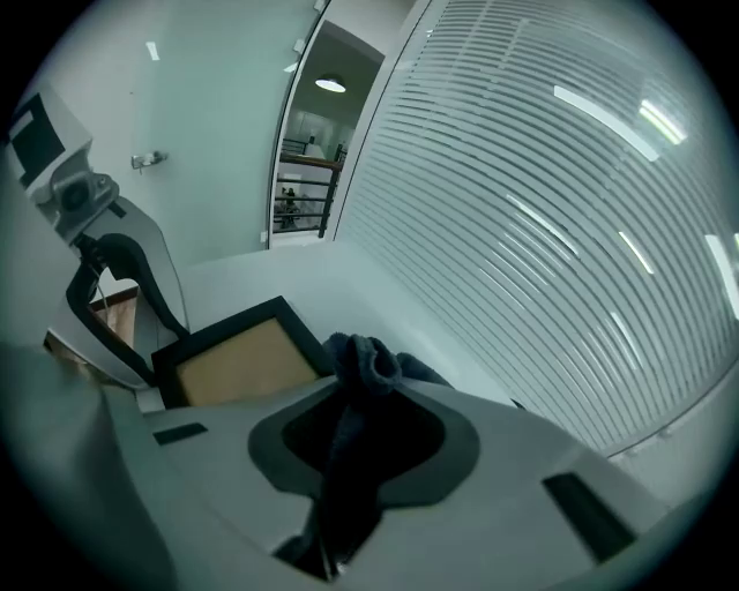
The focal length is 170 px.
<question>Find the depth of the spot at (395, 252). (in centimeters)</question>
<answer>43.5 centimeters</answer>
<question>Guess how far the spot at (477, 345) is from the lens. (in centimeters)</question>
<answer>32.9 centimeters</answer>
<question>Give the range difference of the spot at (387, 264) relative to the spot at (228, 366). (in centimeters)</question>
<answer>37.1 centimeters</answer>
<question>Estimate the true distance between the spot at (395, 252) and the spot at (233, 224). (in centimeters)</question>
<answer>125.7 centimeters</answer>
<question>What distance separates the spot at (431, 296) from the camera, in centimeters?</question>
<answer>39.1 centimeters</answer>
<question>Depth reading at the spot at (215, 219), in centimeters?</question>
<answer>90.6 centimeters</answer>
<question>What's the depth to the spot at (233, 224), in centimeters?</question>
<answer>102.2 centimeters</answer>
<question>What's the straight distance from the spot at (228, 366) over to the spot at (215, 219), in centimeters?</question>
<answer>136.5 centimeters</answer>
